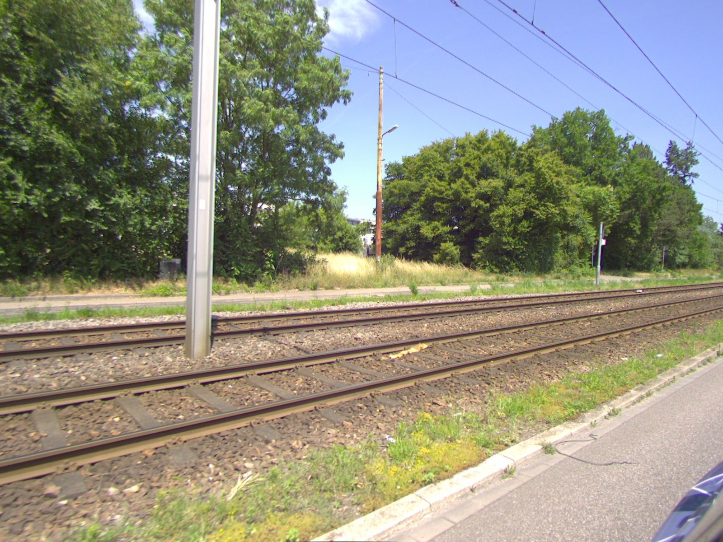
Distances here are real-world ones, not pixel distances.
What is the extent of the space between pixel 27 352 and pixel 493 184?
31.5 m

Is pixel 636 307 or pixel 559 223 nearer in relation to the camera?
pixel 636 307

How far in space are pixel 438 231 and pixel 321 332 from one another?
91.7 feet

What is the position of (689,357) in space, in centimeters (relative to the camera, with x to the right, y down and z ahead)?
(524, 134, 738)

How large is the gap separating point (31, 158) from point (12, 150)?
909mm

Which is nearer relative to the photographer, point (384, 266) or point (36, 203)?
point (36, 203)

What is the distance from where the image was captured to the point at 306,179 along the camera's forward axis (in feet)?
68.5

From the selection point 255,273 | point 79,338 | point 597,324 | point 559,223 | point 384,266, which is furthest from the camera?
point 559,223

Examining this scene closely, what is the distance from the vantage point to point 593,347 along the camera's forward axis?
807 cm

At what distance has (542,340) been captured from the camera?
28.6ft

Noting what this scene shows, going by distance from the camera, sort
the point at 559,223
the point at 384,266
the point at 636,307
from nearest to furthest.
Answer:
the point at 636,307 < the point at 384,266 < the point at 559,223

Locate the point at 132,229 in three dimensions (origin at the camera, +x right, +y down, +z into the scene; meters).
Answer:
(-7.45, -1.31, 14.30)

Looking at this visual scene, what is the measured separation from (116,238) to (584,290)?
1905cm

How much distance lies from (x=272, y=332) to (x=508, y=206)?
1095 inches

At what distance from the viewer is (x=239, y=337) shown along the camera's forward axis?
297 inches

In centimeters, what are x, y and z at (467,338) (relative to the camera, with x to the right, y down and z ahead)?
(196, 121, 847)

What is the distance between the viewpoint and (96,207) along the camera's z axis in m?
13.2

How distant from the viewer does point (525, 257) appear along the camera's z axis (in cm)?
3493

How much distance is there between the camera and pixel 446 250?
34.0 metres

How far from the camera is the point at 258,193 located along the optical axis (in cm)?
1717

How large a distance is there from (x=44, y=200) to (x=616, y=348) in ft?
47.2

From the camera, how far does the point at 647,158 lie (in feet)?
167

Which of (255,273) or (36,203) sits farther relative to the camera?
(255,273)
